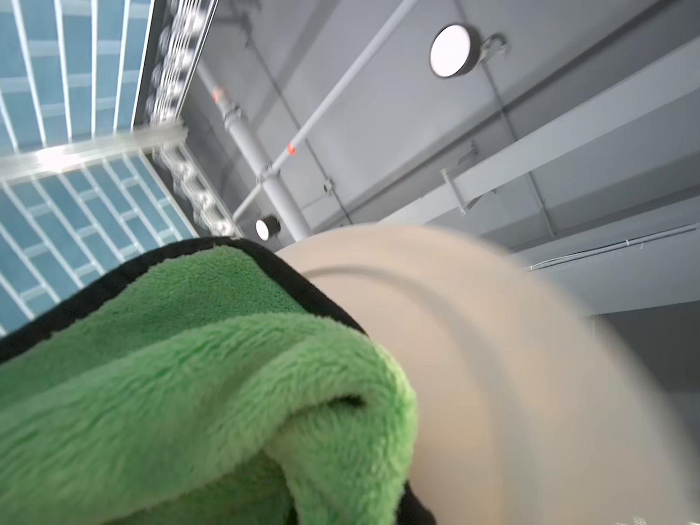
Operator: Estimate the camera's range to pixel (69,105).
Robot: 51.2 centimeters
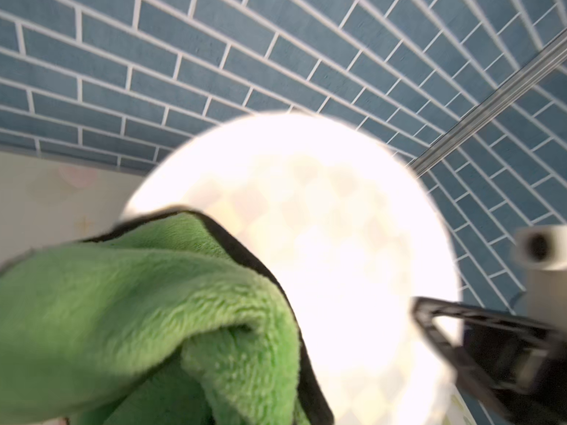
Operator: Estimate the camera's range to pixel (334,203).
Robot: 17.6 centimeters
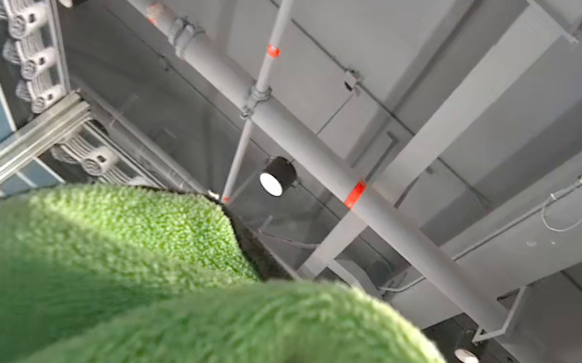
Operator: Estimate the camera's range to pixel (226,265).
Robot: 8.0 centimeters
